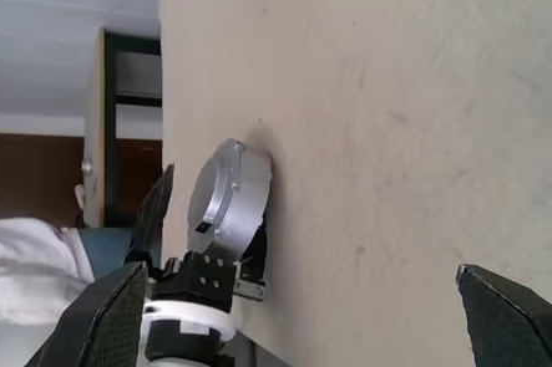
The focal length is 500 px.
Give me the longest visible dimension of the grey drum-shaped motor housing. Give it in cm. Probably 7.7 cm.
